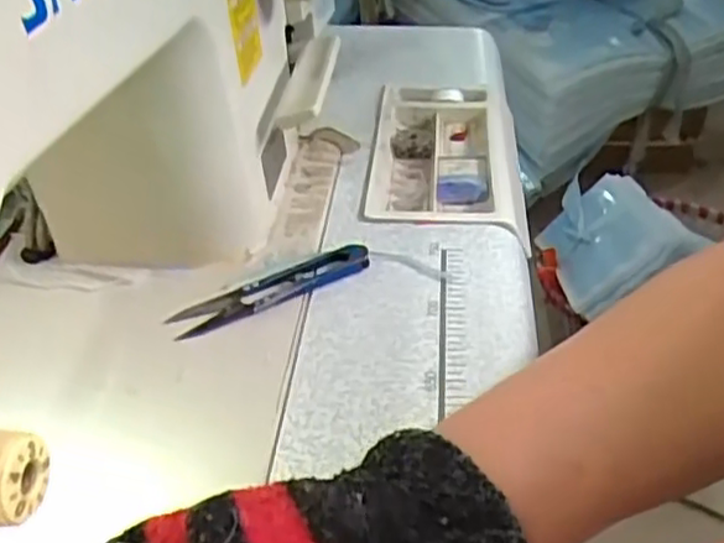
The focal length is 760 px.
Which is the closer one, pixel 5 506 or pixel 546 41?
pixel 5 506

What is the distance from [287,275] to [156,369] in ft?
0.269

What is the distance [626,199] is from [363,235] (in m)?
0.815

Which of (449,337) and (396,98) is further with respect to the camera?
(396,98)

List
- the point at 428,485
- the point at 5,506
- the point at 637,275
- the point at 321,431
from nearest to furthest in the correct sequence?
the point at 5,506 < the point at 428,485 < the point at 321,431 < the point at 637,275

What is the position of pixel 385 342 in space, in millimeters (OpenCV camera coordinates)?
(12, 34, 369)

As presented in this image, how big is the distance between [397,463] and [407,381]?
3.95 inches

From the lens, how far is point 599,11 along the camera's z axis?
4.866ft

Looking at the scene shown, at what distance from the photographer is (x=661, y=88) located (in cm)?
148.1

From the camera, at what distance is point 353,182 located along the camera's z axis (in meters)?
0.486

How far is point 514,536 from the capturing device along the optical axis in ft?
0.758

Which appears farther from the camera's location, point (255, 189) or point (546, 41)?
point (546, 41)

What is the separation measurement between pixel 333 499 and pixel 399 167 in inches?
12.42

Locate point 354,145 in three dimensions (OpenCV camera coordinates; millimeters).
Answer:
(-5, -86, 520)

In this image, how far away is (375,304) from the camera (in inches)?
15.42

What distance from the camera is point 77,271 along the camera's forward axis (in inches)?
16.61

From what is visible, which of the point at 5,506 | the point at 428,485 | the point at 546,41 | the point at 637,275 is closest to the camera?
the point at 5,506

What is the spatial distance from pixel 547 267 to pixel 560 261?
0.109ft

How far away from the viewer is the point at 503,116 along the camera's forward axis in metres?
0.570

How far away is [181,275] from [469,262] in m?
0.154

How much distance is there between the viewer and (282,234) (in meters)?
0.439

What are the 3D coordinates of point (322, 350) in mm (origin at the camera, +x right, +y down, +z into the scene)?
(-19, 38, 367)

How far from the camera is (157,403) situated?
0.346 m
